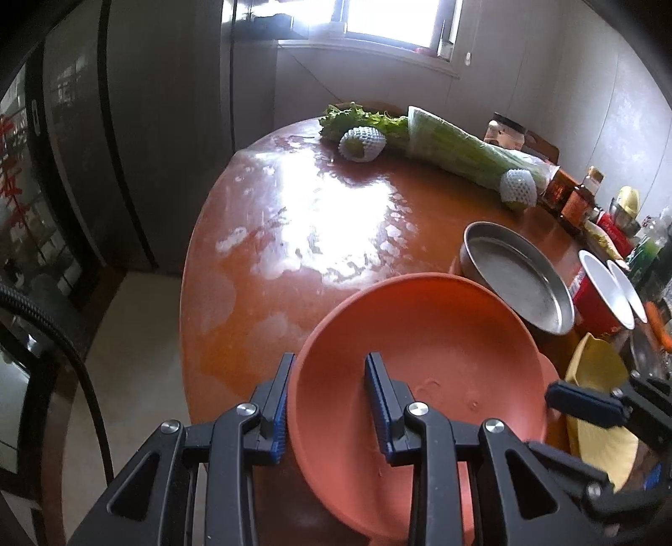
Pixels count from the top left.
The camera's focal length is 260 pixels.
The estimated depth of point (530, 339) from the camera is 12.6 centimetres.
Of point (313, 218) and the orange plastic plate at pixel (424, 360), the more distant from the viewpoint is point (313, 218).
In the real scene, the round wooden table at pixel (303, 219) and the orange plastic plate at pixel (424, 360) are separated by 15.6 centimetres, point to point.
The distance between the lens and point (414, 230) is 23.2 centimetres.
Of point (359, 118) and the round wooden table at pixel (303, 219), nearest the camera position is the round wooden table at pixel (303, 219).
